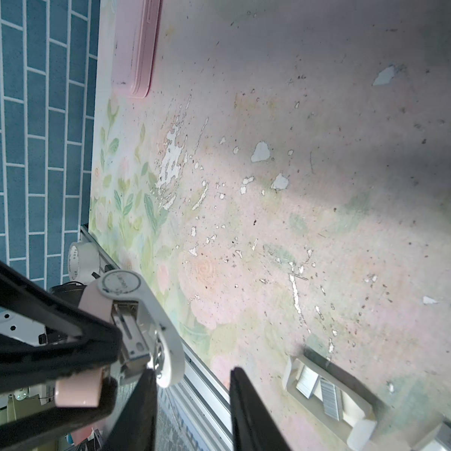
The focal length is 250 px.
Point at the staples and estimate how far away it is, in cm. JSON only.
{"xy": [326, 390], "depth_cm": 20.9}
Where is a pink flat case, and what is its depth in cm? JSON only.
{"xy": [136, 47], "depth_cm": 36.2}
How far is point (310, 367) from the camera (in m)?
0.212
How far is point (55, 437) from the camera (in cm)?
9.4
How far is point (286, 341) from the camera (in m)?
0.235
